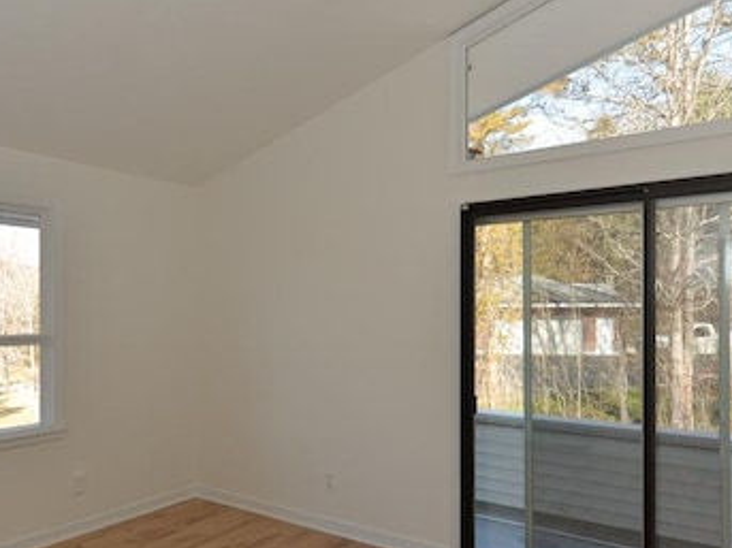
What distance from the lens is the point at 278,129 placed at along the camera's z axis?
4.24 meters

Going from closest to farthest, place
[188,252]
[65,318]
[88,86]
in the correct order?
[88,86]
[65,318]
[188,252]

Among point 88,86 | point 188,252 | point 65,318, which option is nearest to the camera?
point 88,86

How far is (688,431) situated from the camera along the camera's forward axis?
3.11 metres

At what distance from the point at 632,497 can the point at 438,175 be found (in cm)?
200

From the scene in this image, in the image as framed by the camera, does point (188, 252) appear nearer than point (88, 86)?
No

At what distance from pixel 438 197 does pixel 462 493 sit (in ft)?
5.73

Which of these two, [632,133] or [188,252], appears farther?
[188,252]

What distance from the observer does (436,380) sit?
367cm

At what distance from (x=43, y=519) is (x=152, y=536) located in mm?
695

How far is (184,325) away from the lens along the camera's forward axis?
15.0 feet

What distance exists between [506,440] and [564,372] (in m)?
0.50

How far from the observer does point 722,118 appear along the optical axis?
3.13m

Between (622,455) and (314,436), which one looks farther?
(314,436)

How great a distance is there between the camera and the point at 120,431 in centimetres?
393

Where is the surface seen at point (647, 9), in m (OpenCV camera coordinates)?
(1.35, -1.30, 3.39)

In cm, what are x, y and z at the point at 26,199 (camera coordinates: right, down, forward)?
(-209, -46, 339)

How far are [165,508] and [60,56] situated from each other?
3.15 meters

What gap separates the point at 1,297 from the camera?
3.30m

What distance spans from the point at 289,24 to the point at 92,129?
1327mm

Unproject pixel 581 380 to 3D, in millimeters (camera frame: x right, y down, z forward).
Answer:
(1087, 571, 3360)

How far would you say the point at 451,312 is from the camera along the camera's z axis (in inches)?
144

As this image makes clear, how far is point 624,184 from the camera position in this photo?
10.8 feet
